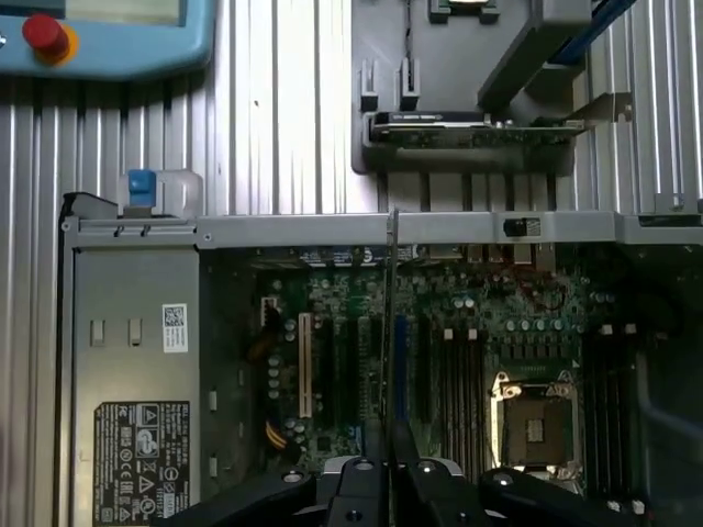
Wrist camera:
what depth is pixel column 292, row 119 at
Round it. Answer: 0.40 meters
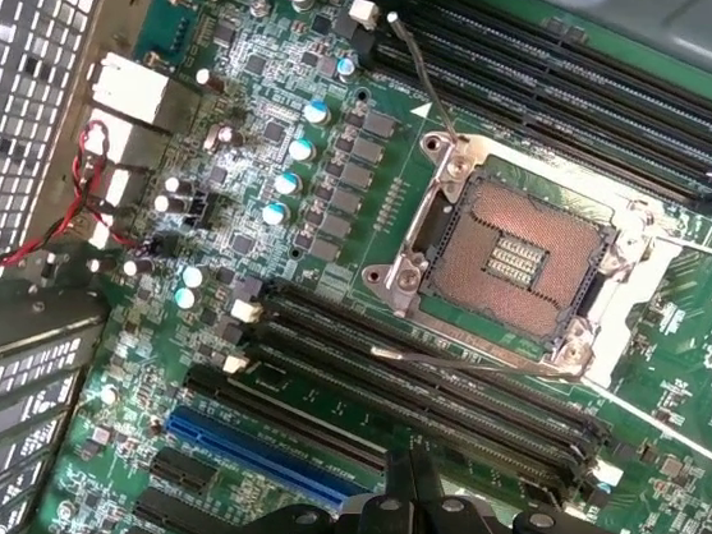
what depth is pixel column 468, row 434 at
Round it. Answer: 0.20 meters
